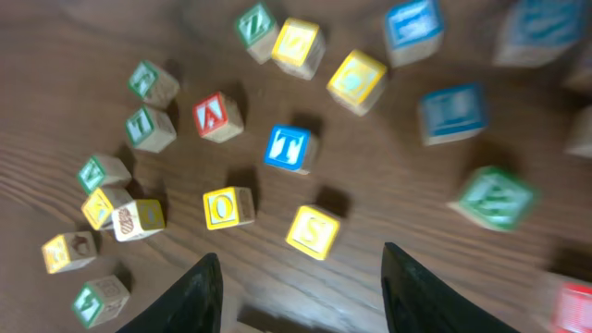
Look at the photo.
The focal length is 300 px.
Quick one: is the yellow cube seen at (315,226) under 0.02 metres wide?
no
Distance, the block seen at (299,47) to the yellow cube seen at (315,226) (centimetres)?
14 centimetres
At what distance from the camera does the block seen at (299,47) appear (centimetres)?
23 centimetres
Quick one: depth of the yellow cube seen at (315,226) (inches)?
8 inches
